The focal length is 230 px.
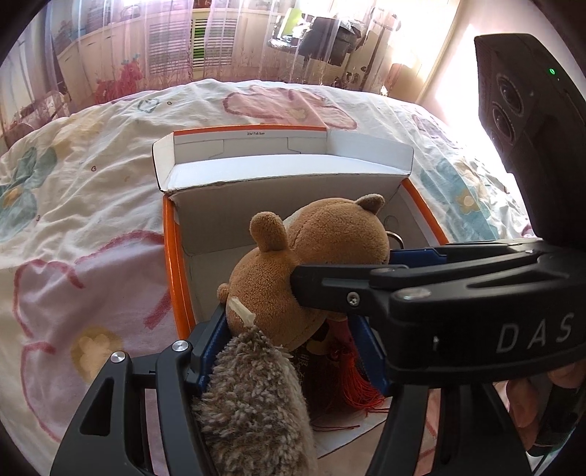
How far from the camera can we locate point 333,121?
38.0cm

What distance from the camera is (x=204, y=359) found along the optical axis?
0.065m

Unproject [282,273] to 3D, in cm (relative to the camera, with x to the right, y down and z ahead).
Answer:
(-0.3, 1.4, 9.3)

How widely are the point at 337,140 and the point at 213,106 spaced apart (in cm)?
21.3

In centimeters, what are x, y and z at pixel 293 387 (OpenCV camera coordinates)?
(0.1, 4.8, 6.3)

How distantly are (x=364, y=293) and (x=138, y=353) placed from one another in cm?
17.6

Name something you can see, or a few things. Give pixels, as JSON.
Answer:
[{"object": "window", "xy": [205, 40]}, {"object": "flowered white sheet", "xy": [73, 205]}]

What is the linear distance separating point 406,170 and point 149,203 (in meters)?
0.276

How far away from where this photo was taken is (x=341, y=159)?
26.6 centimetres

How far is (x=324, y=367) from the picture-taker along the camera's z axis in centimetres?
13.3

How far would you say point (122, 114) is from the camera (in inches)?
10.10

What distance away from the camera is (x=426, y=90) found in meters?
1.048

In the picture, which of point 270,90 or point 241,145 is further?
point 270,90

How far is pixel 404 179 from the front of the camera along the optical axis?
20.7 cm

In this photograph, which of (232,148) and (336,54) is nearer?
(232,148)

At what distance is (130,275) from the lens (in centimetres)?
15.8

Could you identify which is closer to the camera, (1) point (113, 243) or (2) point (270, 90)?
(1) point (113, 243)

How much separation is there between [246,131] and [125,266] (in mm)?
221
